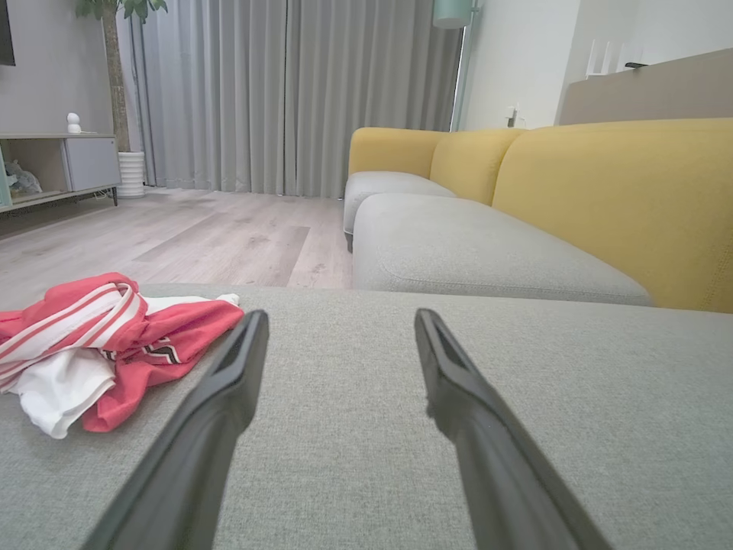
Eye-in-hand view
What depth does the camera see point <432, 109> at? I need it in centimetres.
Estimated at 362.3cm.
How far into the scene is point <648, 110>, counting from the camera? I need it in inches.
Point <648, 110> sits about 51.4in away.
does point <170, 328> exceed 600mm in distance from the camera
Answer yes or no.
No
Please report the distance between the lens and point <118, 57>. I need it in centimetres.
269.5cm, roughly.
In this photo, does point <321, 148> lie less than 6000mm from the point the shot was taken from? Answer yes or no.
Yes
